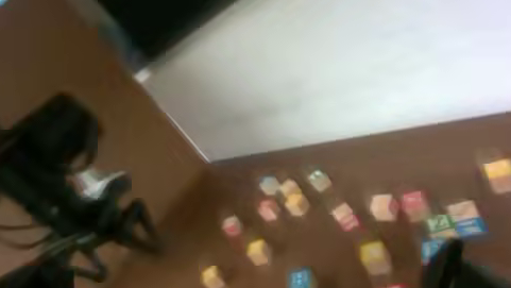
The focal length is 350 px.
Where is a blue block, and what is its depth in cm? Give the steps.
Position in the image: (471, 226)
Edges: (456, 230), (484, 224)
Size in the image = √((484 - 456)² + (230 - 224)²) = 29 px
Actual size ≈ 3.4 cm
Depth = focal length · actual size / size in the image = 350 · 3.4 / 29 = 41.0 cm
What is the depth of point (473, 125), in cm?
60.4
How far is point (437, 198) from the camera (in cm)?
52.7
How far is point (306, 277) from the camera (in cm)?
51.4
